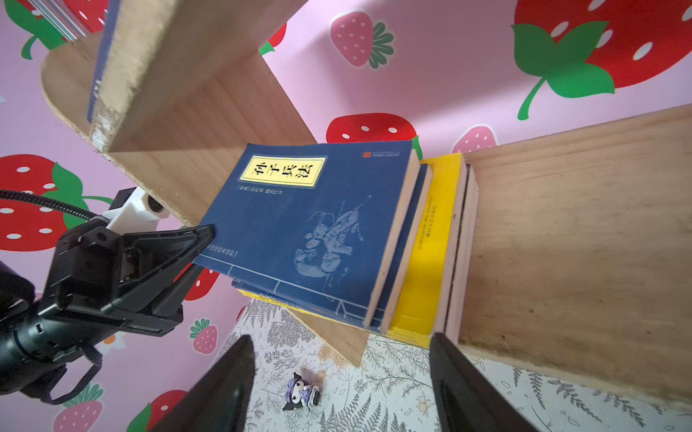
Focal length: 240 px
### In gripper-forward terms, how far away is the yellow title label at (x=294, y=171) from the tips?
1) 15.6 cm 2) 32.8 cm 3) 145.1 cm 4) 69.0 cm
1)

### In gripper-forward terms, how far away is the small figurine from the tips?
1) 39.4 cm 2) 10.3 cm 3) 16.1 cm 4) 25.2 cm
3)

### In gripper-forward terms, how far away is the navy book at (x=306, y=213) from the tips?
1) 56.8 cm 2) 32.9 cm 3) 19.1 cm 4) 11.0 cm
4)

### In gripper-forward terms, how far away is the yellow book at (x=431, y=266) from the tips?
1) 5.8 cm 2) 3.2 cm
1)

